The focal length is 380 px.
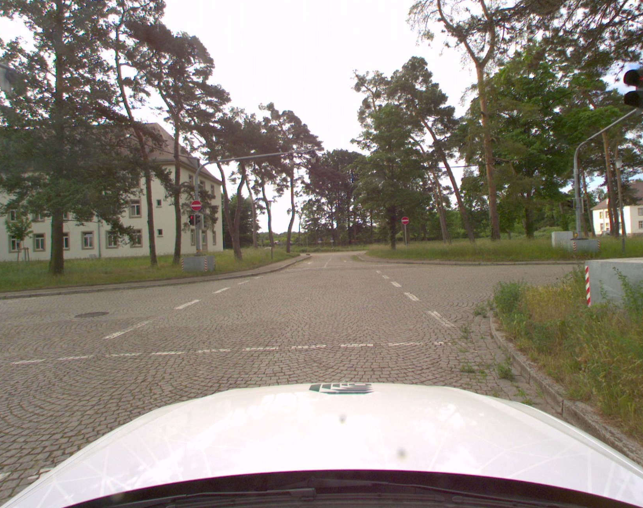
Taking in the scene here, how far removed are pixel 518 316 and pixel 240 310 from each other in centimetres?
629

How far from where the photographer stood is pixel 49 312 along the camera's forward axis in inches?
424

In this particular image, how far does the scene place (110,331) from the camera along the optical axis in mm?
7762

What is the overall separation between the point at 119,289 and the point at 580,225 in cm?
2432

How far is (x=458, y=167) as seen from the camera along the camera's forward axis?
20.9 metres

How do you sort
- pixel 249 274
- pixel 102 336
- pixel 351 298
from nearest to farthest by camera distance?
pixel 102 336 < pixel 351 298 < pixel 249 274

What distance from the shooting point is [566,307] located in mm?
5183

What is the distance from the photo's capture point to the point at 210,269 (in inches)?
871

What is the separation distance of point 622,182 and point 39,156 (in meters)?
71.9

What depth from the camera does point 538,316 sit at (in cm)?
535

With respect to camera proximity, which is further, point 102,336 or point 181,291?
point 181,291

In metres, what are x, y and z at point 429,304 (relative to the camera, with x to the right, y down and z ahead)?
(2.54, 1.16, 8.78)

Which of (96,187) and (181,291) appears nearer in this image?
(181,291)

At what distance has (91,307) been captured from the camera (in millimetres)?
11109

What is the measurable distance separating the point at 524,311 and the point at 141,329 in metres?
6.91

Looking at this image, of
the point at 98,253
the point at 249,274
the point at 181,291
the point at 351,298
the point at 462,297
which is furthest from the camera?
the point at 98,253

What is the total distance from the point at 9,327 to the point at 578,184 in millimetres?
25912

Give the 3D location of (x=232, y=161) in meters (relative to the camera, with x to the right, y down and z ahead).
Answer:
(-5.14, -5.37, 22.23)

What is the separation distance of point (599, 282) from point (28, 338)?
386 inches

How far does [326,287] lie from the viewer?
42.5 feet

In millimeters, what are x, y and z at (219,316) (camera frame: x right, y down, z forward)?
(-2234, 1356, 8586)

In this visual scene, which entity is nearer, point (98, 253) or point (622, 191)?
point (98, 253)

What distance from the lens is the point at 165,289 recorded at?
15403mm
